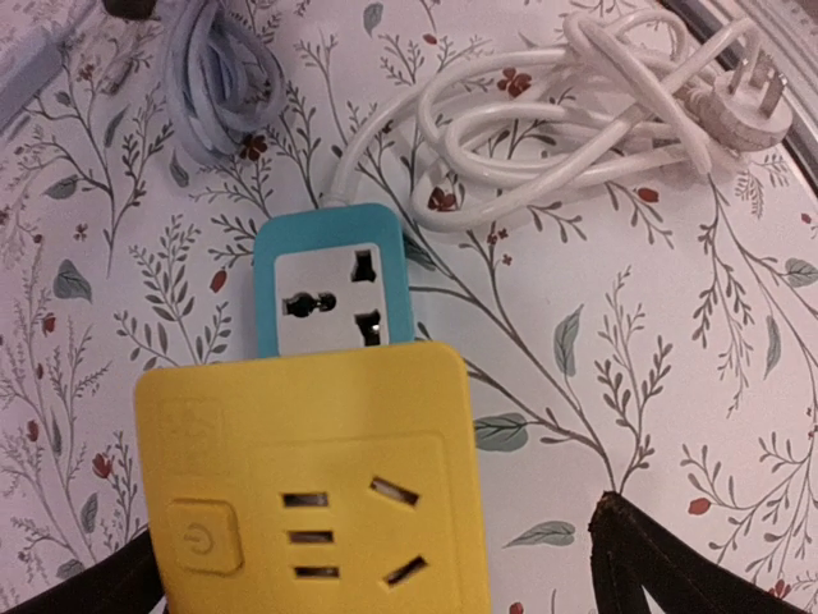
Gripper-to-yellow plug block alignment offset, please.
Options: left by 1.4 cm, then up by 3.5 cm | left by 1.4 cm, then down by 3.5 cm
left by 1.4 cm, then up by 3.5 cm

The gripper tips — how far from the button?
Options: 4.9 cm | 7.6 cm
4.9 cm

Please report the distance between the lens and the yellow plug block.
Options: 23.5 cm | 12.0 cm | 6.2 cm
6.2 cm

